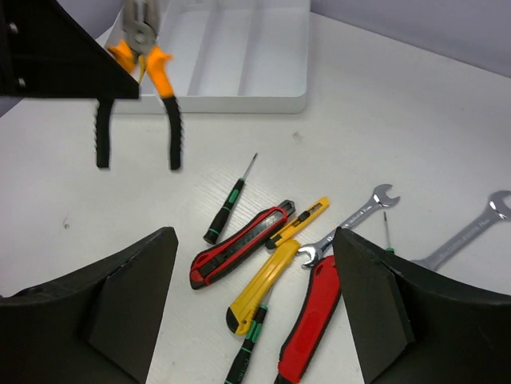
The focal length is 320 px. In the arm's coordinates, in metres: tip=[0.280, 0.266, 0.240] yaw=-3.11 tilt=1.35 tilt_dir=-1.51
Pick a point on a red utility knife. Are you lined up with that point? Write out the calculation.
Red utility knife: at (313, 316)
Spot straight below the gripper: (279, 308)
Gap right in the image ≈ 0.037 m
Gap up in the image ≈ -0.011 m
Image right, in the arm's axes = (cos(yaw), sin(yaw)) = (cos(-3.11), sin(-3.11)) = (-1.000, -0.032)
Image up, in the arm's axes = (-sin(yaw), cos(yaw)) = (0.032, -1.000)
Move = gap right × image right + gap up × image up = 0.037 × (-1.000, -0.032) + (-0.011) × (0.032, -1.000) = (-0.037, 0.010) m
New position = tip + move = (0.280, 0.266) + (-0.037, 0.010) = (0.243, 0.276) m
Length of the move = √((-0.037)² + 0.010²) = 0.038 m
Lined up (within 0.02 m)? 0.038 ≥ 0.02, so no
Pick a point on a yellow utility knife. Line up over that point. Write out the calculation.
Yellow utility knife: at (263, 286)
Spot straight below the gripper: (279, 308)
Gap right in the image ≈ -0.016 m
Gap up in the image ≈ 0.023 m
Image right, in the arm's axes = (cos(yaw), sin(yaw)) = (cos(-3.11), sin(-3.11)) = (-1.000, -0.032)
Image up, in the arm's axes = (-sin(yaw), cos(yaw)) = (0.032, -1.000)
Move = gap right × image right + gap up × image up = -0.016 × (-1.000, -0.032) + 0.023 × (0.032, -1.000) = (0.017, -0.022) m
New position = tip + move = (0.280, 0.266) + (0.017, -0.022) = (0.297, 0.244) m
Length of the move = √(0.017² + (-0.022)²) = 0.028 m
Already lined up (within 0.02 m)? 0.028 ≥ 0.02, so no
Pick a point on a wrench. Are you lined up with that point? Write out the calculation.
Wrench: at (467, 230)
Spot straight below the gripper: (279, 308)
Gap right in the image ≈ 0.226 m
Gap up in the image ≈ 0.083 m
Image right, in the arm's axes = (cos(yaw), sin(yaw)) = (cos(-3.11), sin(-3.11)) = (-1.000, -0.032)
Image up, in the arm's axes = (-sin(yaw), cos(yaw)) = (0.032, -1.000)
Move = gap right × image right + gap up × image up = 0.226 × (-1.000, -0.032) + 0.083 × (0.032, -1.000) = (-0.223, -0.090) m
New position = tip + move = (0.280, 0.266) + (-0.223, -0.090) = (0.057, 0.176) m
Length of the move = √((-0.223)² + (-0.090)²) = 0.240 m
Lined up (within 0.02 m)? 0.240 ≥ 0.02, so no
